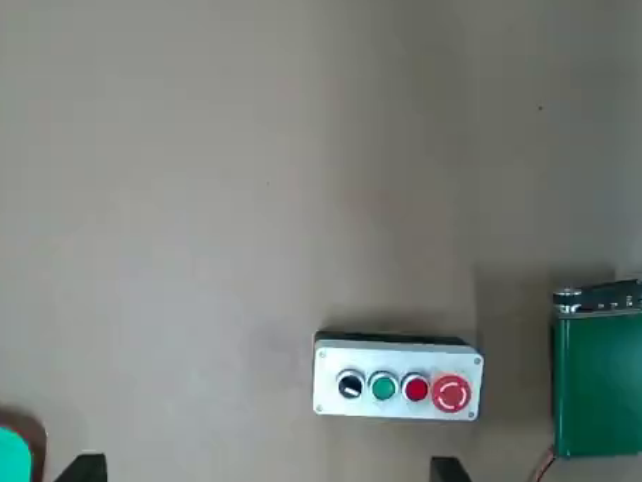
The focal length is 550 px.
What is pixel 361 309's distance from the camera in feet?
1.998

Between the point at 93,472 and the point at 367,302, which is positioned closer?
the point at 93,472

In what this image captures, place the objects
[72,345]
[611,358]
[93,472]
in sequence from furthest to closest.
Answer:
[72,345]
[611,358]
[93,472]

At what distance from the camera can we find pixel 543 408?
2.057ft

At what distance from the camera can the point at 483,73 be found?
0.597 meters

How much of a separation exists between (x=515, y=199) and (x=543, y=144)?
6.5 centimetres

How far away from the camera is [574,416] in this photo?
56.3 centimetres

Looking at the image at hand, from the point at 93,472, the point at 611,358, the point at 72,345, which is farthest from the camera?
the point at 72,345

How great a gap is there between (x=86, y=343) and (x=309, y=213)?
0.289 m

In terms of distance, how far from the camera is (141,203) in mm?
590

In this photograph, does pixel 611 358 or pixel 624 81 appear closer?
pixel 611 358

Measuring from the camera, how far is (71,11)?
1.882 ft

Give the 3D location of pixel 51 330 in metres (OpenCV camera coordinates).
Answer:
(-0.302, 0.100, 0.595)

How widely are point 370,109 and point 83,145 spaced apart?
12.08 inches

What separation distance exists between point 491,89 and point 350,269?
0.794 feet

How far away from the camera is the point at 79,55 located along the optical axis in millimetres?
577

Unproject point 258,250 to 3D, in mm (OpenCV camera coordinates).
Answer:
(-68, 11, 599)

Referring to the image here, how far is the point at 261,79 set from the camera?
58.7cm

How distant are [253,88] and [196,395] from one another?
1.129 feet

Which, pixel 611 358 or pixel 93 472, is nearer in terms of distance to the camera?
pixel 93 472

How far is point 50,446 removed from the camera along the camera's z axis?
0.604m

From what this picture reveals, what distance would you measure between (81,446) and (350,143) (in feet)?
1.513

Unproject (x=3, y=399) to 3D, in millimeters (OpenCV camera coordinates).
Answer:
(-364, 181, 598)
